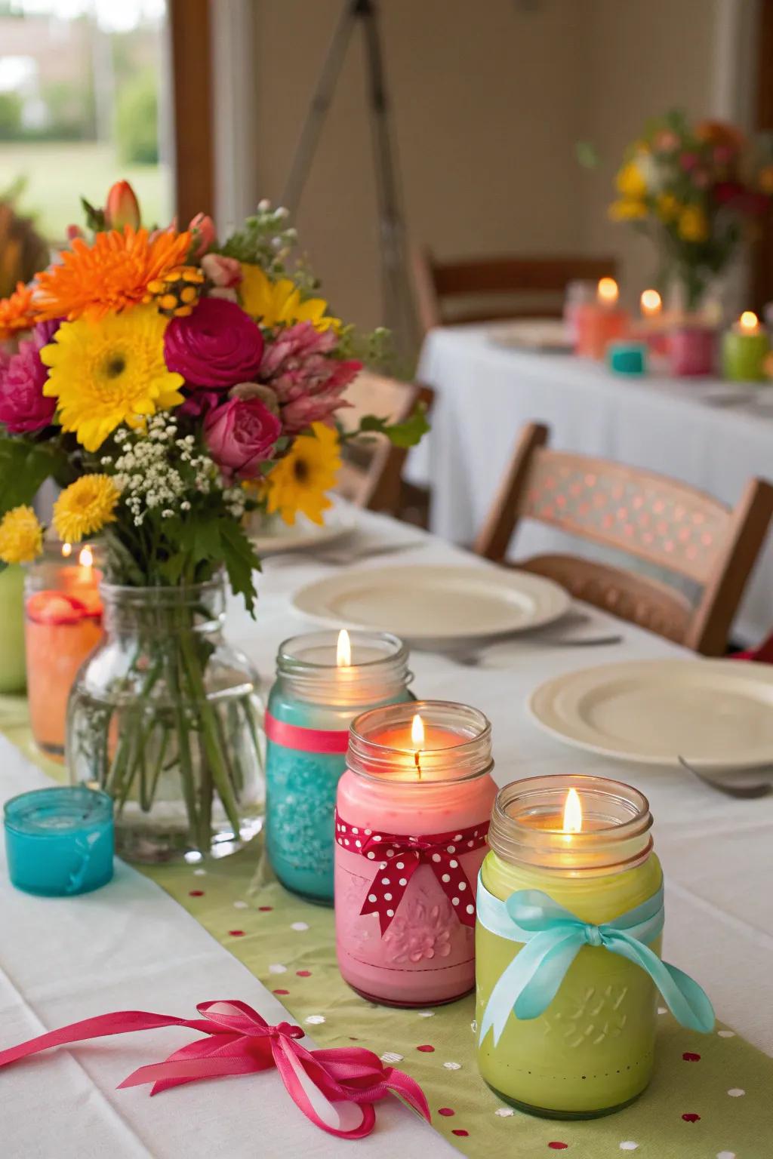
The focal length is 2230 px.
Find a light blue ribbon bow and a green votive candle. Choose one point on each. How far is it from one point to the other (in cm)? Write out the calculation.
Light blue ribbon bow: at (561, 951), depth: about 98.4 cm
Green votive candle: at (598, 979), depth: about 99.4 cm
Gap in the image plane: about 2.3 cm
Depth gap = 99.4 - 98.4 = 1.0 cm
Total distance = sqrt(gap in the image plane^2 + depth gap^2) = sqrt(2.3^2 + 1.0^2) = 2.5 cm
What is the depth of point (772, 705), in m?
1.496
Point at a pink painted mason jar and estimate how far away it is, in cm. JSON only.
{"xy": [411, 851], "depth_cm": 108.4}
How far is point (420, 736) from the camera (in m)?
1.112
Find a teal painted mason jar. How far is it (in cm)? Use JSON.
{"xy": [318, 744], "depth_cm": 119.1}
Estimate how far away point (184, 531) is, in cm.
120.1
